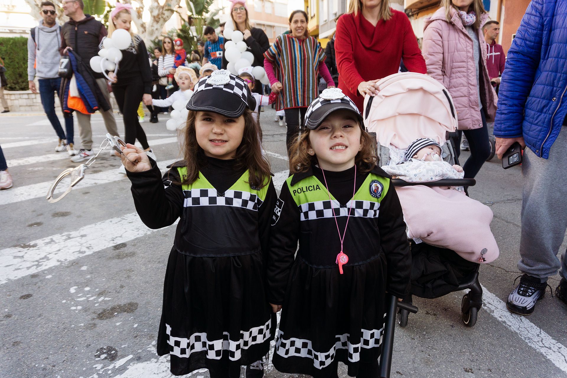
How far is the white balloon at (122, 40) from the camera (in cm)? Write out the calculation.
Opposite edges: (121, 28), (121, 50)
True size ≈ 28.2 cm
Size in pixels = 50 − 28 = 22 px
Focal length ≈ 380 px
Distance from the camera = focal length × true size ÷ size in pixels = 380 × 28.2 ÷ 22 = 487.1 cm
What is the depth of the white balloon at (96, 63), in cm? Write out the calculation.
Opposite edges: (96, 55), (96, 72)
True size ≈ 23.1 cm
Size in pixels = 72 − 55 = 17 px
Distance from the camera = focal length × true size ÷ size in pixels = 380 × 23.1 ÷ 17 = 516.4 cm
